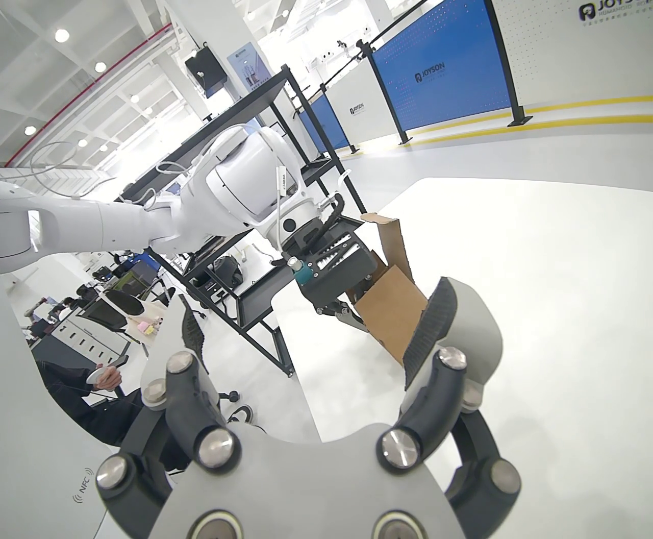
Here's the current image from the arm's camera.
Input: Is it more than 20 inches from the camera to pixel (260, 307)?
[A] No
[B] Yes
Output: [B]
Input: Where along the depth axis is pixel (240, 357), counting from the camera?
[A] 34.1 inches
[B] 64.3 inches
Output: [B]
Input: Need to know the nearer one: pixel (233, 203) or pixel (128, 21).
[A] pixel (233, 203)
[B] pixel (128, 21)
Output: [A]
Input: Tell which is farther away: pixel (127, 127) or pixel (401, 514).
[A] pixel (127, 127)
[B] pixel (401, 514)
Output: [A]
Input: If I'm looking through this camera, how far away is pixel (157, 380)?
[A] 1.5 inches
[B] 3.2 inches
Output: [B]
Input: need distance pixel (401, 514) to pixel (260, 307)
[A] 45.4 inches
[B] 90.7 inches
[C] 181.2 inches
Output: [A]
